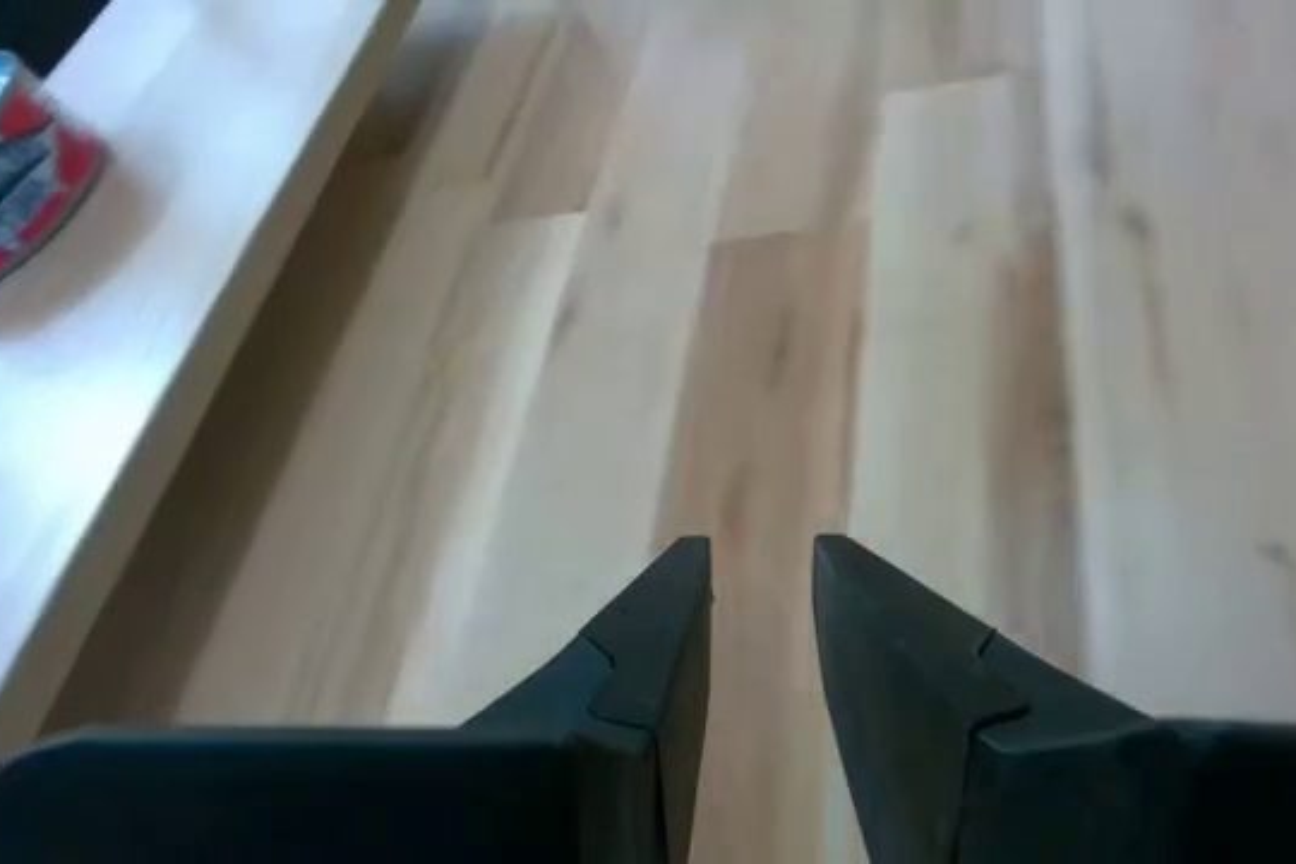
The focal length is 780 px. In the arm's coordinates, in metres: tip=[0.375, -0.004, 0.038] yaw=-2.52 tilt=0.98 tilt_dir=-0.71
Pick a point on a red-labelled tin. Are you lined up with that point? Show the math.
Red-labelled tin: at (13, 159)
Spot straight below the gripper: (838, 673)
Gap right in the picture ≈ -0.231 m
Gap up in the picture ≈ 0.165 m
Picture right, in the arm's axes = (cos(yaw), sin(yaw)) = (cos(-2.52), sin(-2.52)) = (-0.813, -0.582)
Picture up, in the arm's axes = (-sin(yaw), cos(yaw)) = (0.582, -0.813)
Move = gap right × picture right + gap up × picture up = -0.231 × (-0.813, -0.582) + 0.165 × (0.582, -0.813) = (0.284, 0.000) m
New position = tip + move = (0.375, -0.004) + (0.284, 0.000) = (0.659, -0.004) m
Distance to move = √(0.284² + 0.000²) = 0.284 m
Lined up (within 0.02 m)? 0.284 ≥ 0.02, so no
